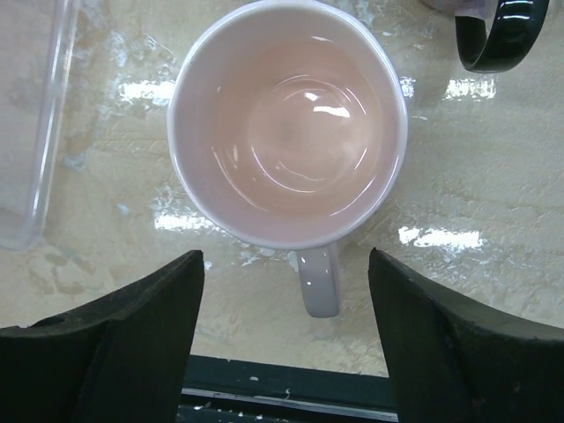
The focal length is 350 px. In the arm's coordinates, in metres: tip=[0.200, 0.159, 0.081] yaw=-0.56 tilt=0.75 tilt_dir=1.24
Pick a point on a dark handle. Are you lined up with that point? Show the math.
Dark handle: at (498, 52)
Going straight down, the gripper lands at: (309, 228)
Gap right in the image ≈ 0.079 m
Gap up in the image ≈ 0.080 m
Image right, in the arm's axes = (cos(yaw), sin(yaw)) = (cos(-0.56), sin(-0.56)) = (0.847, -0.531)
Image up, in the arm's axes = (-sin(yaw), cos(yaw)) = (0.531, 0.847)
Move = gap right × image right + gap up × image up = 0.079 × (0.847, -0.531) + 0.080 × (0.531, 0.847) = (0.109, 0.026) m
Target = tip + move = (0.200, 0.159) + (0.109, 0.026) = (0.309, 0.185) m
Length of the move = √(0.109² + 0.026²) = 0.112 m
Lined up (within 0.02 m)? 0.112 ≥ 0.02, so no
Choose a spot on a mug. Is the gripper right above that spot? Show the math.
Mug: at (265, 24)
Going straight down, the gripper lands at: (309, 228)
Gap right in the image ≈ -0.004 m
Gap up in the image ≈ 0.089 m
Image right, in the arm's axes = (cos(yaw), sin(yaw)) = (cos(-0.56), sin(-0.56)) = (0.847, -0.531)
Image up, in the arm's axes = (-sin(yaw), cos(yaw)) = (0.531, 0.847)
Move = gap right × image right + gap up × image up = -0.004 × (0.847, -0.531) + 0.089 × (0.531, 0.847) = (0.044, 0.078) m
Target = tip + move = (0.200, 0.159) + (0.044, 0.078) = (0.244, 0.237) m
Length of the move = √(0.044² + 0.078²) = 0.090 m
Lined up (within 0.02 m)? 0.090 ≥ 0.02, so no
